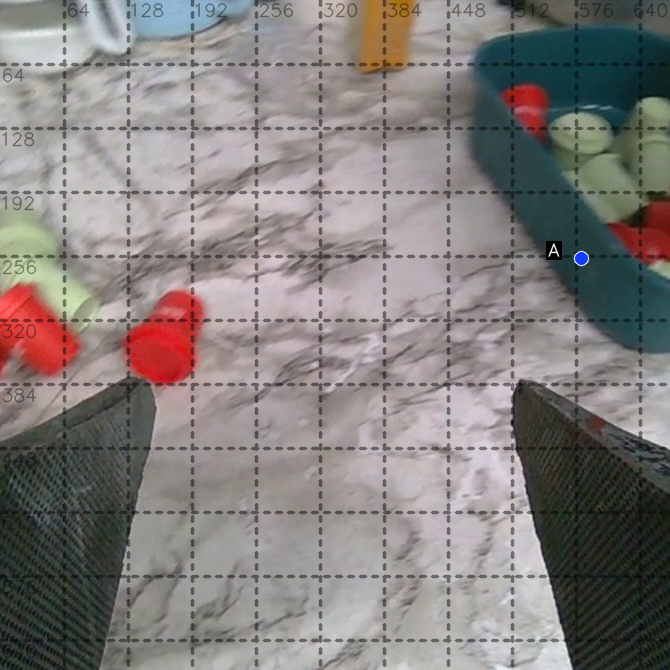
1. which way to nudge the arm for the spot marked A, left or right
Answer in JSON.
{"result": "right"}
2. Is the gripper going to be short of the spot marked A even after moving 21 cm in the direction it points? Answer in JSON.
{"result": false}
